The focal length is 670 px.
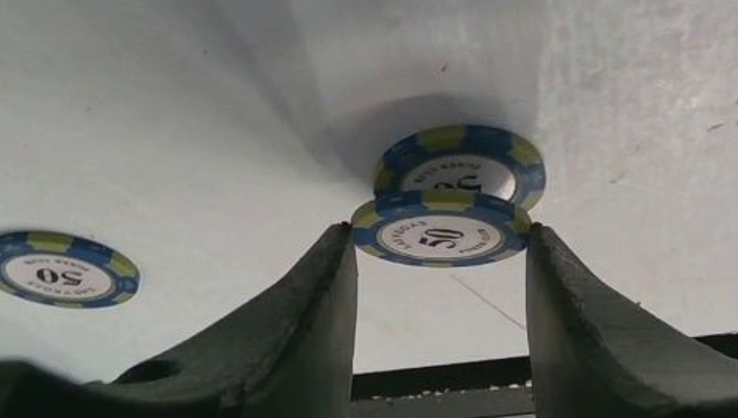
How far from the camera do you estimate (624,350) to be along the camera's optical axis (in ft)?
0.254

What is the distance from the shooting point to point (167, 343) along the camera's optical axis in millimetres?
245

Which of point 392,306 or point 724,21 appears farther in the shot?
point 392,306

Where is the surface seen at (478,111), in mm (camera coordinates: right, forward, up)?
(23, 135, 20)

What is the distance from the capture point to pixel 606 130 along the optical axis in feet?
0.457

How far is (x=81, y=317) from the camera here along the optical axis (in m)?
0.226

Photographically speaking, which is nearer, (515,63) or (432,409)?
(515,63)

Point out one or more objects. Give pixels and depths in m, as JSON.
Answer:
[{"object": "chip", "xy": [440, 234], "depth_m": 0.145}]

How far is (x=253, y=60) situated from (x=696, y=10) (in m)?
0.081

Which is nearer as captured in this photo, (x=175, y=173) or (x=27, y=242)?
(x=175, y=173)

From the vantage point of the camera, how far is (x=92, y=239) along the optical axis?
0.602 ft

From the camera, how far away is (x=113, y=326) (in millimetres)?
232

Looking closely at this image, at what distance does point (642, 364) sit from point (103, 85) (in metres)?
0.109

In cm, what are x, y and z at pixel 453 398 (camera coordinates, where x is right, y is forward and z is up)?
(3.7, 29.0, -8.0)

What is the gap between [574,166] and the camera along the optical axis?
0.494 feet

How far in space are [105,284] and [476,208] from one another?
117mm

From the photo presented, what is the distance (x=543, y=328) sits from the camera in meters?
0.108

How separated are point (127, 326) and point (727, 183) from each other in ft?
0.615
